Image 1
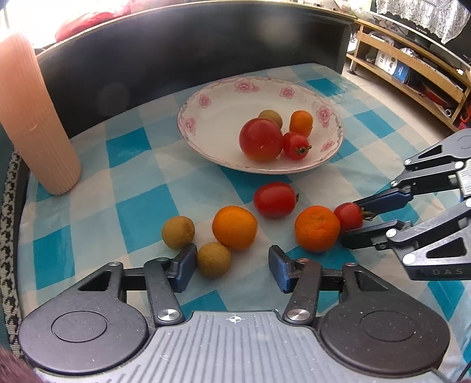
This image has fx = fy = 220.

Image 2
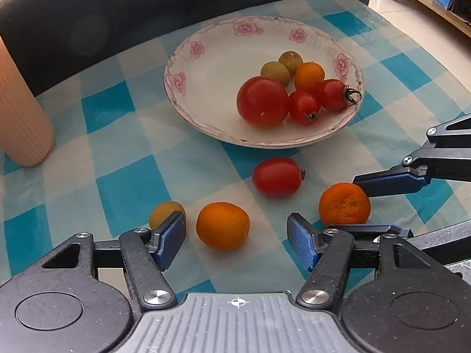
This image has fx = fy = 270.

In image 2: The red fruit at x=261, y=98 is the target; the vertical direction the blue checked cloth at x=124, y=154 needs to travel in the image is up.
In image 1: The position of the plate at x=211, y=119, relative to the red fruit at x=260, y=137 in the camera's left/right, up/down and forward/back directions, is 5.2cm left, 4.3cm up and 6.3cm forward.
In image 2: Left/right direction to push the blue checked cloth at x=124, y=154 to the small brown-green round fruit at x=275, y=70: right.
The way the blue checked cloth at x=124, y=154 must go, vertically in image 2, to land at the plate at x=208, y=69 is up.
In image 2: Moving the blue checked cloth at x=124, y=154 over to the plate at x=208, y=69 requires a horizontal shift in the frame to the right.
